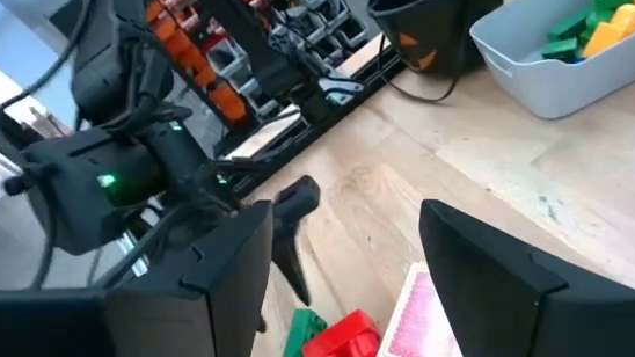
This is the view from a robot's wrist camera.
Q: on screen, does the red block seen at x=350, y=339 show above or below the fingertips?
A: The red block seen at x=350, y=339 appears below the fingertips in the photo.
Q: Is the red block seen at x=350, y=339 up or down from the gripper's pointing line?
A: You'd move down.
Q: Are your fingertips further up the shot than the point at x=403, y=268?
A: Yes.
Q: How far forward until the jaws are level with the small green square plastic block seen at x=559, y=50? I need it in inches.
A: About 12.8 in, forward only.
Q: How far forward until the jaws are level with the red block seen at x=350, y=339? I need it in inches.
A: About 5.7 in, forward only.
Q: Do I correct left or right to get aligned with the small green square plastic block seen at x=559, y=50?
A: From what I can see, right.
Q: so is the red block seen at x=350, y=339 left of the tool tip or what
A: No
